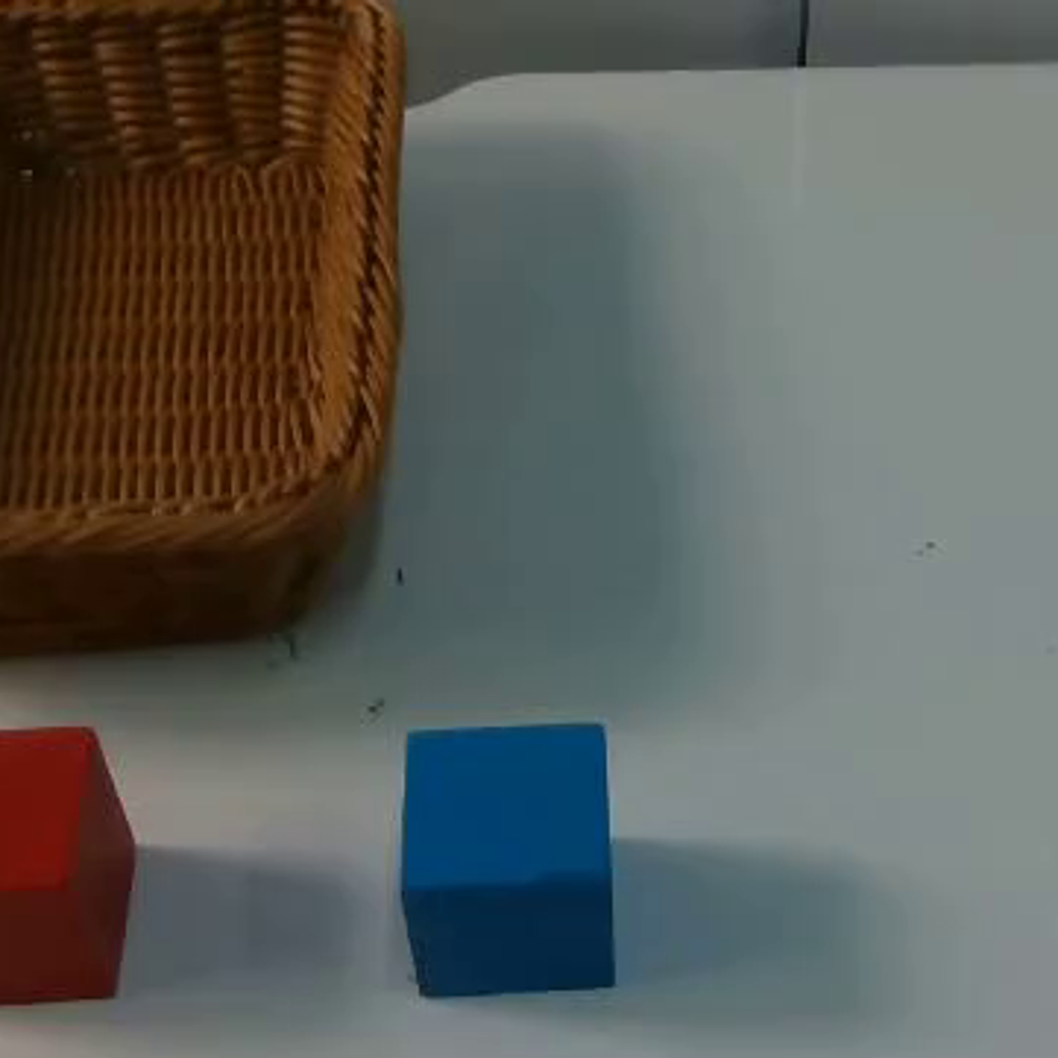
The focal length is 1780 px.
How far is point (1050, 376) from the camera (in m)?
0.61
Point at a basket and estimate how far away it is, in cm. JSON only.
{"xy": [27, 543], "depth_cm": 46.6}
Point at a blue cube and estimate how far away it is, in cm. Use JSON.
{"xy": [508, 854], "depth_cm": 42.2}
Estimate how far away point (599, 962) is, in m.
0.45
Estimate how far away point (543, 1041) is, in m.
0.45
